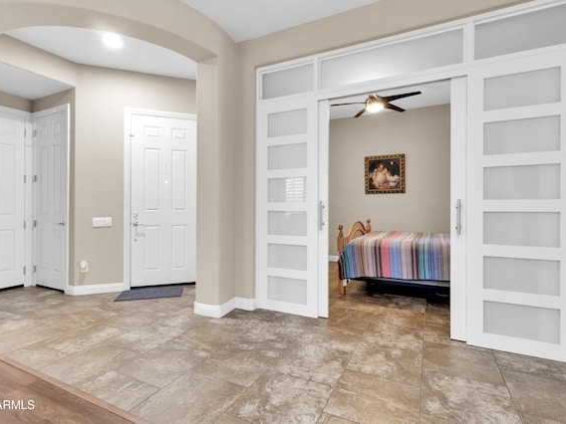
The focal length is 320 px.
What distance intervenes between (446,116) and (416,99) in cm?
74

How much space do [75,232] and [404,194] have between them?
552 cm

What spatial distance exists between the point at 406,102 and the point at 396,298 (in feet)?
11.9

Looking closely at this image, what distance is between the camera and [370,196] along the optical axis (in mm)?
6527

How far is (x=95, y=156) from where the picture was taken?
4.23 meters

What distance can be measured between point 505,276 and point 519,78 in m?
1.54

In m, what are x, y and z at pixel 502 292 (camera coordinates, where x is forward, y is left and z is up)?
(2.51, -1.74, -0.63)

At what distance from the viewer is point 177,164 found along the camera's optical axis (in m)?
4.64

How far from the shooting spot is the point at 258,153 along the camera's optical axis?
11.6 feet

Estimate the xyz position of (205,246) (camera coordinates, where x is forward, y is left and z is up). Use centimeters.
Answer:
(338, 82, -37)

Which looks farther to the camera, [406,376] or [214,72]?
[214,72]

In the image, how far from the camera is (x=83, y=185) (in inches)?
164

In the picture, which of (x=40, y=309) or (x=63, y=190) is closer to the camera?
(x=40, y=309)

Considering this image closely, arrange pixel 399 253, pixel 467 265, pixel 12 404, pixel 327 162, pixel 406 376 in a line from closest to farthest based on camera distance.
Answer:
pixel 12 404, pixel 406 376, pixel 467 265, pixel 327 162, pixel 399 253

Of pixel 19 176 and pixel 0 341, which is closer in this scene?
pixel 0 341

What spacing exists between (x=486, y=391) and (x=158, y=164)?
437cm

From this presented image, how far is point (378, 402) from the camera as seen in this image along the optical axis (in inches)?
72.9

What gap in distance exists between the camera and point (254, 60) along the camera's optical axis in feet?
11.5

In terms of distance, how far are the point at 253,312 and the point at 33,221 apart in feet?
12.1

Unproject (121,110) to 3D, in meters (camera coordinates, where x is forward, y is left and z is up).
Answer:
(4.35, 2.21, 1.38)

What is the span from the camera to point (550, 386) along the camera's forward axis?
2.03m

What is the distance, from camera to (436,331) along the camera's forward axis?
9.61 ft

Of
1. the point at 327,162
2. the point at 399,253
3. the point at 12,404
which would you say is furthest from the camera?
the point at 399,253
